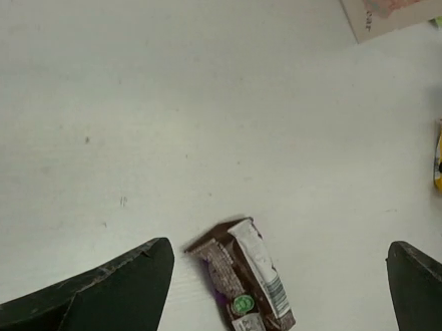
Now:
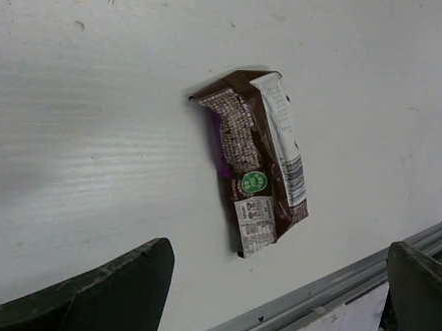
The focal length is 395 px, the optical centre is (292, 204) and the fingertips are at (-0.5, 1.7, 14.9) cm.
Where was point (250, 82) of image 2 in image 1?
[227, 231]
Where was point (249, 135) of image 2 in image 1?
[231, 270]
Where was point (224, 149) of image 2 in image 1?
[215, 284]
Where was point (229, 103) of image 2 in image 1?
[212, 250]
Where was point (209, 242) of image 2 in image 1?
out of view
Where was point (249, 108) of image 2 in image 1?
[227, 251]
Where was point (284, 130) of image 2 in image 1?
[259, 261]
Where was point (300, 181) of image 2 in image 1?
[281, 296]
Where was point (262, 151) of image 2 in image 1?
[244, 279]
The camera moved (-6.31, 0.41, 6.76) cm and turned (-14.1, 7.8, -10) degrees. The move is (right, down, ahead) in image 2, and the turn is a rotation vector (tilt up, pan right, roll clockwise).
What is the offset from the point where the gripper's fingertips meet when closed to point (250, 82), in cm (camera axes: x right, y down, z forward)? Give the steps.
Same point in image 1: (227, 231)
Lens distortion: small
Without the rotation = (227, 231) rotated by (14.1, -7.8, 10) degrees = (173, 115)
Parallax in x = 173 - 250 = -77 px
Pixels from centre = 173 - 292 = -119 px
Depth = (focal length * move right - pixels from centre * move ahead) / parallax = (395 * (-6.31) - (-119) * 6.76) / (-77) = (-2492.45 - (-804.44)) / (-77) = -1688.01 / (-77) = 21.9 cm
Right of the camera = (x - centre x) * depth / focal length = (250 - 292) * 21.9 / 395 = -2.3 cm
Down from the camera = (y - centre y) * depth / focal length = (82 - 204) * 21.9 / 395 = -6.8 cm
From the fingertips = (right, down, depth) - fingertips = (-2.3, -6.8, 21.9) - (-0.5, 1.7, 14.9) = (-1.8, -8.5, 7.0) cm
If I closed now, would that point be between the fingertips? no
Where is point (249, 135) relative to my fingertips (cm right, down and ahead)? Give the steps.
Same point in image 1: (231, 270)
Lens distortion: small
Without the rotation = (231, 270) rotated by (14.1, -7.8, 10) degrees = (173, 156)
Parallax in x = 173 - 249 = -76 px
Pixels from centre = 173 - 292 = -119 px
Depth = (focal length * move right - pixels from centre * move ahead) / parallax = (395 * (-6.31) - (-119) * 6.76) / (-76) = (-2492.45 - (-804.44)) / (-76) = -1688.01 / (-76) = 22.2 cm
Right of the camera = (x - centre x) * depth / focal length = (249 - 292) * 22.2 / 395 = -2.4 cm
Down from the camera = (y - centre y) * depth / focal length = (135 - 204) * 22.2 / 395 = -3.9 cm
From the fingertips = (right, down, depth) - fingertips = (-2.4, -3.9, 22.2) - (-0.5, 1.7, 14.9) = (-1.9, -5.6, 7.3) cm
If I closed now, would that point be between the fingertips? no
